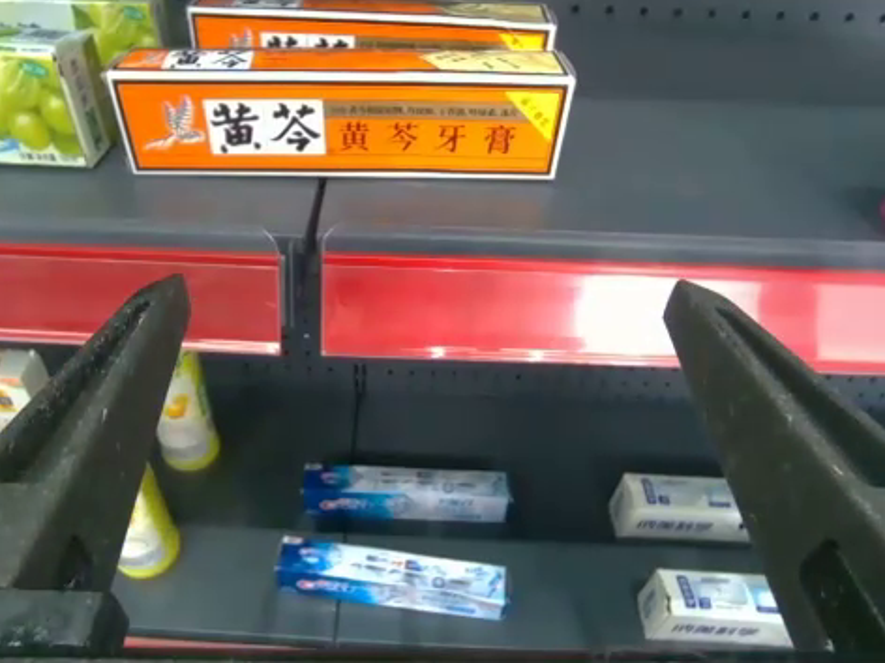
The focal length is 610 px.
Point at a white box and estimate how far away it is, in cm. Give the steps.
Position in the image: (664, 506)
Opposite edges: (678, 537), (681, 478)
Span in the image = √((681 - 678)² + (537 - 478)²) = 59 px
Physical span ≈ 6.0 cm
Distance from the camera = focal length × physical span / span in the image = 610 × 6.0 / 59 = 62.0 cm
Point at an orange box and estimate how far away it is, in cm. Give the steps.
Position in the image: (231, 111)
Opposite edges: (116, 110), (566, 115)
Span in the image = √((566 - 116)² + (115 - 110)²) = 450 px
Physical span ≈ 18.9 cm
Distance from the camera = focal length × physical span / span in the image = 610 × 18.9 / 450 = 25.6 cm
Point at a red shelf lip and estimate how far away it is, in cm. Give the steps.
Position in the image: (456, 308)
Opposite edges: (648, 364), (652, 263)
Span in the image = √((652 - 648)² + (364 - 263)²) = 101 px
Physical span ≈ 4.2 cm
Distance from the camera = focal length × physical span / span in the image = 610 × 4.2 / 101 = 25.4 cm
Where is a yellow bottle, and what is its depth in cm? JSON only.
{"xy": [150, 538], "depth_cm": 54.1}
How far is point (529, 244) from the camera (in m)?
0.238
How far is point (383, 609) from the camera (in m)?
0.560
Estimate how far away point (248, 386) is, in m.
0.739
